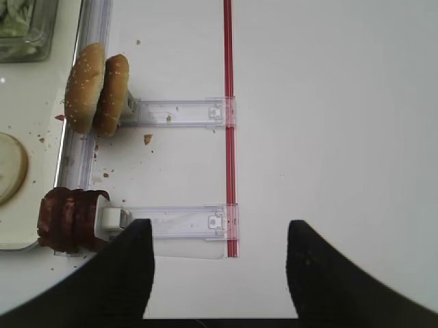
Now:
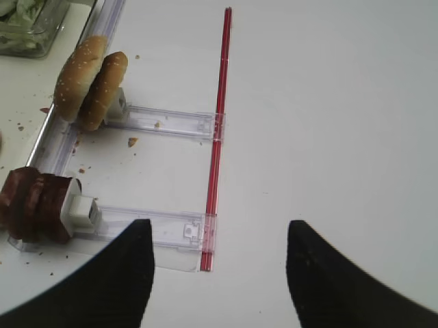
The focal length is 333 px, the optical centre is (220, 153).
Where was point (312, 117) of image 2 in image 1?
[326, 85]
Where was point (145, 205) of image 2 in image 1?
[169, 201]
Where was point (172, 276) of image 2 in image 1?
[203, 265]
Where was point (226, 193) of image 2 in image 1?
[244, 180]
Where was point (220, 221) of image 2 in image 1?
[241, 209]
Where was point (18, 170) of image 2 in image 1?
[49, 195]
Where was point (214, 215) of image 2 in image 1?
[235, 205]
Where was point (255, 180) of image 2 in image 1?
[271, 162]
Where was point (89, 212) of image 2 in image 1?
[119, 222]
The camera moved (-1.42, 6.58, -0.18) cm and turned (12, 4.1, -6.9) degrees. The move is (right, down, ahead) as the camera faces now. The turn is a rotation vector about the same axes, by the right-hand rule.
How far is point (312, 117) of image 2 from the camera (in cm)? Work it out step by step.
Match in image 1: (326, 85)
Lens distortion: small
Without the rotation = (326, 85) rotated by (-12, -4.1, 6.9) degrees = (302, 167)
Disparity in y = 167 − 117 = 50 px
Pixels from centre = 167 − 153 = 14 px
Depth = (focal length × move down − pixels from centre × move ahead) ÷ disparity = (333 × 6.58 − 14 × (-0.18)) ÷ 50 = (2191.14 − (-2.52)) ÷ 50 = 2193.66 ÷ 50 = 43.9 cm
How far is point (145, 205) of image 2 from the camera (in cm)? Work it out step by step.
Match in image 1: (169, 201)
Lens distortion: small
Without the rotation = (169, 201) rotated by (-12, -4.1, 6.9) degrees = (131, 268)
Disparity in y = 268 − 205 = 63 px
Pixels from centre = 268 − 153 = 115 px
Depth = (focal length × move down − pixels from centre × move ahead) ÷ disparity = (333 × 6.58 − 115 × (-0.18)) ÷ 63 = (2191.14 − (-20.7)) ÷ 63 = 2211.84 ÷ 63 = 35.1 cm
